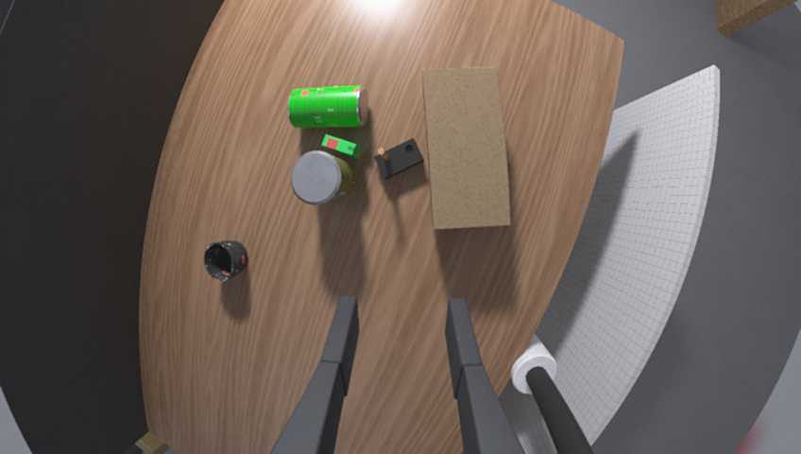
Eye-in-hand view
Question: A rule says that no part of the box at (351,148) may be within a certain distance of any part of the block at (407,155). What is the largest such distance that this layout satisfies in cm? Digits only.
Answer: 2.3

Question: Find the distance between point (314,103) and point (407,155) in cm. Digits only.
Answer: 16.7

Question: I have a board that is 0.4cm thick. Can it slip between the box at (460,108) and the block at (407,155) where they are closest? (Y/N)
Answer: Y

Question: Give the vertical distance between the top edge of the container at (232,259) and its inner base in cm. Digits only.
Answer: 5.6

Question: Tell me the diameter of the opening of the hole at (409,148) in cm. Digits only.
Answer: 1.3

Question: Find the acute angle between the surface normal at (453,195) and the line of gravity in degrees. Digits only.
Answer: 0

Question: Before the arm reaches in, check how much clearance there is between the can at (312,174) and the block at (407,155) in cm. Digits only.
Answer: 4.0

